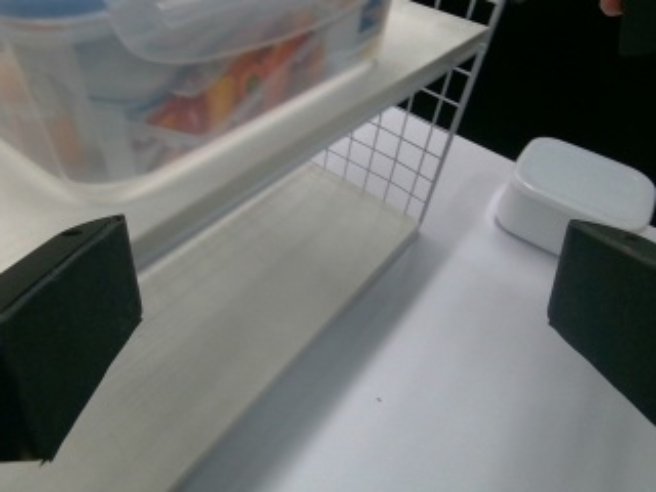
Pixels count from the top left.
1. Do you see a small white rounded box anywhere? Yes or no?
yes
2. I want to know how far the surface at <618, 181> is from the camera. Use cm. Answer in a sentence.
The surface at <618, 181> appears at a camera distance of 43.8 centimeters.
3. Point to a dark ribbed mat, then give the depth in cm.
The camera can't see the dark ribbed mat from here.
